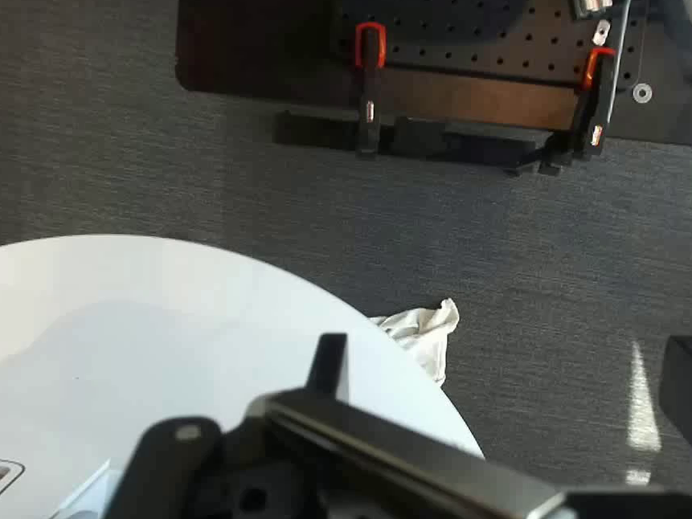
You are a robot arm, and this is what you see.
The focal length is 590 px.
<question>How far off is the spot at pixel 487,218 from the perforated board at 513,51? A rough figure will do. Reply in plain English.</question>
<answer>The perforated board at 513,51 and the spot at pixel 487,218 are 0.88 m apart.</answer>
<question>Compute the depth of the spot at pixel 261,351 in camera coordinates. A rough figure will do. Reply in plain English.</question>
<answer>The spot at pixel 261,351 lies at roughly 0.71 m from the camera.</answer>
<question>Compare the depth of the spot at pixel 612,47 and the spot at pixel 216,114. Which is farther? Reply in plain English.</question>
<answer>Between the spot at pixel 612,47 and the spot at pixel 216,114, the object deeper in the scene is the spot at pixel 216,114.</answer>
